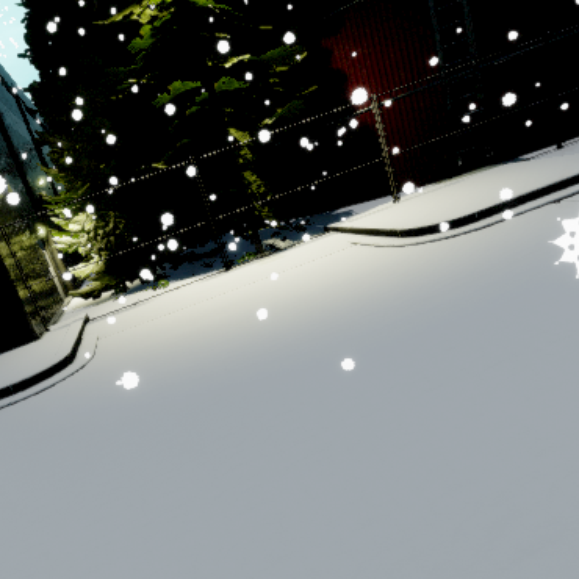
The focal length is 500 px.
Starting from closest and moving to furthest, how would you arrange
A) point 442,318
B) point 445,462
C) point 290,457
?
point 445,462, point 290,457, point 442,318

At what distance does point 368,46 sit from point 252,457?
53.5 feet

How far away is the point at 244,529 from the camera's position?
345 centimetres

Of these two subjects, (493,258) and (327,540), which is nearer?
(327,540)

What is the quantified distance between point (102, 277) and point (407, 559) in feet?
48.5

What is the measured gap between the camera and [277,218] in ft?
53.2

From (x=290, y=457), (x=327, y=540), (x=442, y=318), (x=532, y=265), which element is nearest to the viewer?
(x=327, y=540)

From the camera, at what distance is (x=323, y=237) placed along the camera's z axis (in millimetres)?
14539

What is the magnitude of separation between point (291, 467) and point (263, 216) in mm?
12525

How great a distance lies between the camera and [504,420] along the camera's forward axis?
4.03 metres

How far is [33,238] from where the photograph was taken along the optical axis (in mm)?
17005

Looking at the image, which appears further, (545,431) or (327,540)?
(545,431)

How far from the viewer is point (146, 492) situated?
4.22 metres

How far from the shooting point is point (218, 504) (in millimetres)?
3806

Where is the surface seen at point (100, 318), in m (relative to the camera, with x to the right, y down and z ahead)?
(-5.12, 0.80, 12.89)

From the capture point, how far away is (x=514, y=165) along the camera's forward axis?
50.2 ft

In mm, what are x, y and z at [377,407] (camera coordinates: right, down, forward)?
(779, 1109, 4687)

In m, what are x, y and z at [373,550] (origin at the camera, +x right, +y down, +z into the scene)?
(0.50, 1.60, 3.01)

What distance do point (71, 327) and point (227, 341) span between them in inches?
230

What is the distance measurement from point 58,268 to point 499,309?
59.4 feet

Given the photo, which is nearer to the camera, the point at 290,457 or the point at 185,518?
the point at 185,518

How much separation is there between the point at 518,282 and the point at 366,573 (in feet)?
16.5

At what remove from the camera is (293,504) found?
11.8 ft
